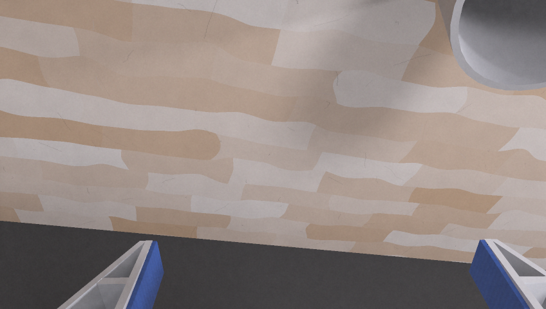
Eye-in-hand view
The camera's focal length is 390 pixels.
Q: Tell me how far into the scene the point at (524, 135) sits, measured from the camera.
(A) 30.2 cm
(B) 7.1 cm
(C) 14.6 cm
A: A
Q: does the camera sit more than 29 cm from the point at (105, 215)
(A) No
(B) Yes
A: B
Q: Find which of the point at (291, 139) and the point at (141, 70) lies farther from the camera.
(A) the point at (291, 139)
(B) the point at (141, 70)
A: A
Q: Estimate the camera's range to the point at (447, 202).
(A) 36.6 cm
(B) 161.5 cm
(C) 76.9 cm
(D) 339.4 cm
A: A
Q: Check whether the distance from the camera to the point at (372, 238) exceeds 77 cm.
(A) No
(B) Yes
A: A
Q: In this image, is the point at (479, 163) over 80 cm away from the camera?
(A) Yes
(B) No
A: B
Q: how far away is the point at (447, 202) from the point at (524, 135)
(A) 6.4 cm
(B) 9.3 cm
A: B
